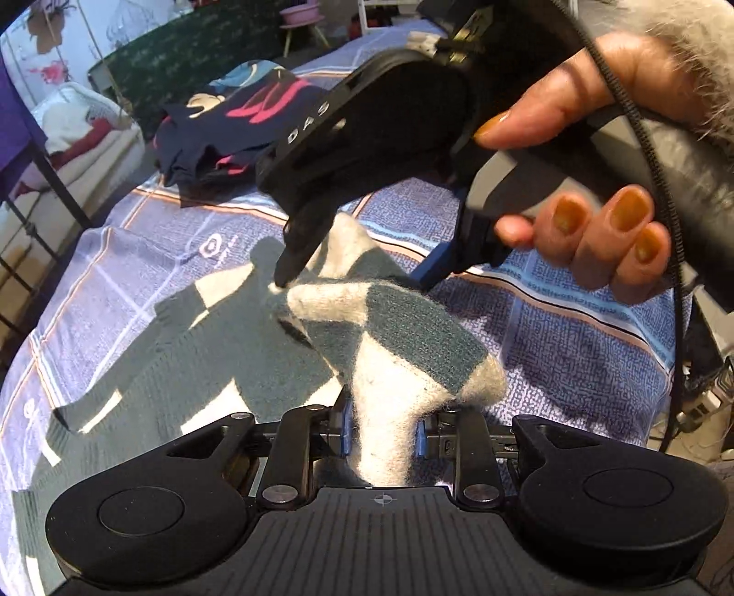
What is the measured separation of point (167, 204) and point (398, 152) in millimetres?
375

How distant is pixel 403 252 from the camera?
26.4 centimetres

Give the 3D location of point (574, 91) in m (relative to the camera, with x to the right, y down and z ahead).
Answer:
(0.061, -0.070, 0.077)

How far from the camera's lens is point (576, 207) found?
0.09m

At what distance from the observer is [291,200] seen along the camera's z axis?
0.456 ft

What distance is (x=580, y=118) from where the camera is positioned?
0.276 ft

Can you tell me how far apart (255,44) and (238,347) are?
279.4 centimetres

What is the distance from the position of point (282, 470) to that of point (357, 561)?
32 mm

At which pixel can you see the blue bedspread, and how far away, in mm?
(573,339), 215 mm

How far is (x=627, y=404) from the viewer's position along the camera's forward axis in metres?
0.19

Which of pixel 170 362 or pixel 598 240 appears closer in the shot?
pixel 598 240

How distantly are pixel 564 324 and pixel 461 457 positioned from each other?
186 mm

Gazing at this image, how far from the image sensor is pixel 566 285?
23.4cm

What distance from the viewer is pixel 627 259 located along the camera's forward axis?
0.09 m

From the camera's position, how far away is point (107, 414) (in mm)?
217

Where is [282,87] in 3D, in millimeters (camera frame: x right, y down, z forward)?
(-125, -296, 363)

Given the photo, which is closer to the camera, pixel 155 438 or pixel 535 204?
pixel 535 204

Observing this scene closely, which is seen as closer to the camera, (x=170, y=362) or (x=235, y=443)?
(x=235, y=443)
